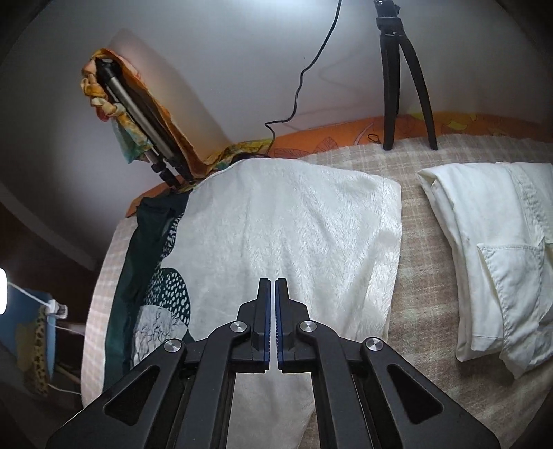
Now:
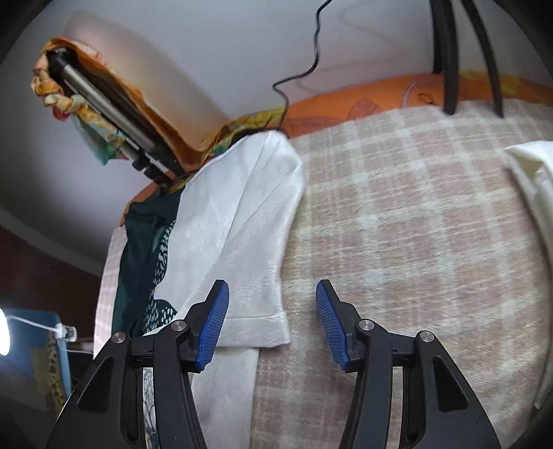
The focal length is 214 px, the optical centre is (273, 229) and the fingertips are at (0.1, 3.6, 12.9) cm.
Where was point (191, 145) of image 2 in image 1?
[200, 158]
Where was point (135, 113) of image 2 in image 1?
[161, 128]
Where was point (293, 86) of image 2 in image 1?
[279, 124]
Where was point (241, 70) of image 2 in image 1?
[244, 108]
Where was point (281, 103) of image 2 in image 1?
[270, 135]
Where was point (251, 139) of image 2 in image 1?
[246, 159]
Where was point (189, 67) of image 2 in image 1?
[207, 101]
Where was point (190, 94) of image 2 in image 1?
[205, 120]
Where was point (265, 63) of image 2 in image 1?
[261, 106]
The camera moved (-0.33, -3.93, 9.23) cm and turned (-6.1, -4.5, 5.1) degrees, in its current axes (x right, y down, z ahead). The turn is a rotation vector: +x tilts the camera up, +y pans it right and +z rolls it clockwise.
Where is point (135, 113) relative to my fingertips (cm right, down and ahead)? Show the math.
Same point in image 1: (161, 128)
Lens distortion: too large to triangulate
Estimated depth ≈ 20.4 cm
Right of the camera ≈ -17.9 cm
Down from the camera ≈ -15.0 cm
Offset = (right, down, depth) - fingertips = (-17.9, -15.0, 20.4) - (0.1, 3.6, 12.9) = (-18.0, -18.6, 7.5) cm
If I closed now, would that point be between the fingertips? no
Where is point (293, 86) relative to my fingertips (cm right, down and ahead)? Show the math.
Same point in image 1: (279, 124)
Lens distortion: too large to triangulate
Estimated depth ≈ 21.7 cm
Right of the camera ≈ 2.5 cm
Down from the camera ≈ -17.5 cm
Offset = (right, down, depth) - fingertips = (2.5, -17.5, 21.7) - (0.1, 3.6, 12.9) = (2.4, -21.1, 8.8) cm
If I closed now, would that point be between the fingertips? no
